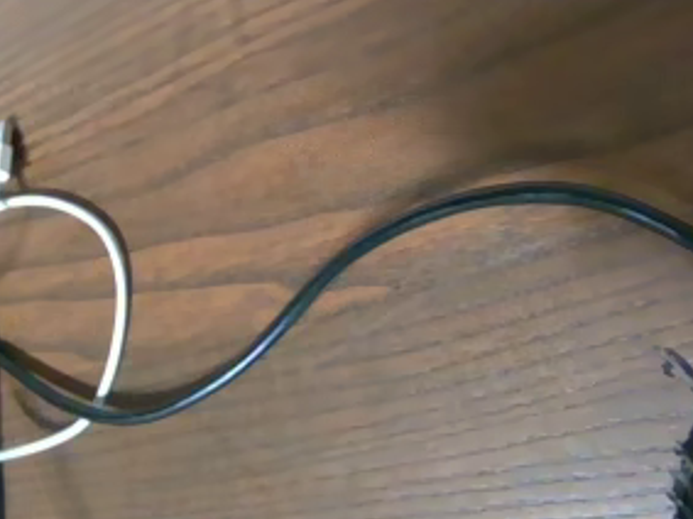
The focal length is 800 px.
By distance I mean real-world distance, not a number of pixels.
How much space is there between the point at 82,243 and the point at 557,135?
16.0 centimetres

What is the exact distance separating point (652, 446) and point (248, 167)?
125 millimetres

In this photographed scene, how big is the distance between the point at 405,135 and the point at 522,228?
39 millimetres

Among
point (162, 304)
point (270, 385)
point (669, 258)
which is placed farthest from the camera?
point (162, 304)

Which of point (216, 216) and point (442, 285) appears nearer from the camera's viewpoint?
point (442, 285)

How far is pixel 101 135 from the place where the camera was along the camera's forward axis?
0.262 metres

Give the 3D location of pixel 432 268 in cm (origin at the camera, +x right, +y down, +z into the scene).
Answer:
(2.0, 0.2, 19.9)

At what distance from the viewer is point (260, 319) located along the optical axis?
22.4 centimetres

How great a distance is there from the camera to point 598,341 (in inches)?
7.01

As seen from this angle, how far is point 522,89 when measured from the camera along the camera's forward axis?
0.190m

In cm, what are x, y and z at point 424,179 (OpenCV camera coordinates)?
(1.9, -2.0, 20.1)

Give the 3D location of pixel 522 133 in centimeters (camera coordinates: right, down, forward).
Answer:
(4.1, -3.0, 18.9)

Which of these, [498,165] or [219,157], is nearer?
[498,165]

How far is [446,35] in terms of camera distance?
0.657 feet

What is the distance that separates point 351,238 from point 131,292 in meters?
0.082

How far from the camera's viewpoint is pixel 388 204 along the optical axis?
0.206 m

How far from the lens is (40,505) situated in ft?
0.867

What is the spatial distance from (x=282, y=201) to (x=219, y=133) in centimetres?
3.3

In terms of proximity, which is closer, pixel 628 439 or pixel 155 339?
pixel 628 439

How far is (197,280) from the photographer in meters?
0.236

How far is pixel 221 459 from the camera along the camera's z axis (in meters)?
0.227

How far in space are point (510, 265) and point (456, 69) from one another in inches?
1.98

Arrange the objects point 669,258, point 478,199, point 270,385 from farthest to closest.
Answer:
1. point 270,385
2. point 478,199
3. point 669,258
